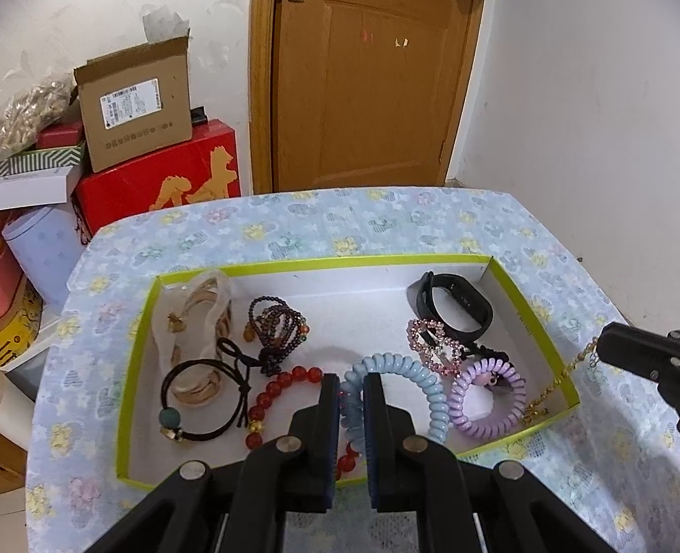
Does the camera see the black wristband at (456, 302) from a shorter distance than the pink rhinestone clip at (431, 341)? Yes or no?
no

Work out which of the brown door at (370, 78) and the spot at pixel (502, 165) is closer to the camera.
brown door at (370, 78)

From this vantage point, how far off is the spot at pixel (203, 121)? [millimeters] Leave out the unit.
704

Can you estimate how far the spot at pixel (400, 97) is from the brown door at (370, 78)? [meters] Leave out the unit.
0.163

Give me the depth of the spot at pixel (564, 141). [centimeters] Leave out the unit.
89.1

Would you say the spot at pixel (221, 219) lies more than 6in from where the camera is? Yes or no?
yes

